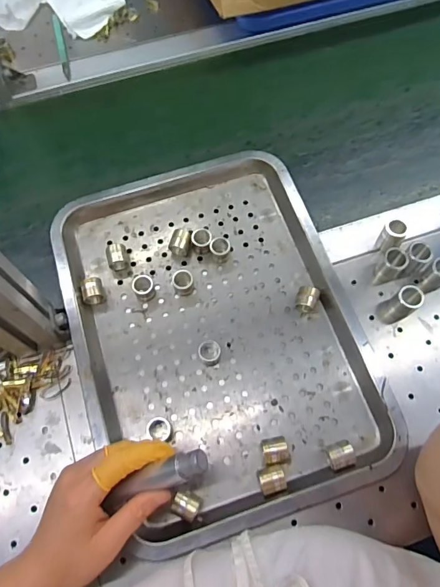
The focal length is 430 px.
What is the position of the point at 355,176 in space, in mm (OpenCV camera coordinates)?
(154, -133, 488)

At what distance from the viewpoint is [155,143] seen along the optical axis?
0.51 meters

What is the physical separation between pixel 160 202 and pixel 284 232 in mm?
136

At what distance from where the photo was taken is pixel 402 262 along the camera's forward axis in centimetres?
40.7

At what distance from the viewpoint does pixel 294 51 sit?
0.57m

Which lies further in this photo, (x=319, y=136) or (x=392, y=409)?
(x=319, y=136)

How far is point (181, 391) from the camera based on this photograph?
0.39m

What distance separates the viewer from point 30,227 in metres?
0.47

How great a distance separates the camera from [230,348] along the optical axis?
0.41 meters

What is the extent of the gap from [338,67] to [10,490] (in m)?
0.59

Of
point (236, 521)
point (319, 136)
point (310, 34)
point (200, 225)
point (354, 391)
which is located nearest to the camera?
point (236, 521)

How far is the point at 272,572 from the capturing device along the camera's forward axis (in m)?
0.27

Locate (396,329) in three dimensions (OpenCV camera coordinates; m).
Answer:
(0.170, 0.034, 0.412)

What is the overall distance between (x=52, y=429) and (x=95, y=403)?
4.6 centimetres

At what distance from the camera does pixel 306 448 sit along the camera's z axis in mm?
371

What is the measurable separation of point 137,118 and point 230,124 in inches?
4.49

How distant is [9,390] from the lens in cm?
37.7

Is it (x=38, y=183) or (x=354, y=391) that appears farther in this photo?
(x=38, y=183)

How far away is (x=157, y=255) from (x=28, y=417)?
0.632 feet

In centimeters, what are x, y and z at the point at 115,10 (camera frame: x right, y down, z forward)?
(-14.0, -37.9, 57.4)

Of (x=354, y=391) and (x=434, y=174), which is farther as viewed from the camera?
(x=434, y=174)

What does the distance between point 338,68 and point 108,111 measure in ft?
0.98

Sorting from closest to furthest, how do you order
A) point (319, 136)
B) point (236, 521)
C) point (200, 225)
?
point (236, 521), point (200, 225), point (319, 136)
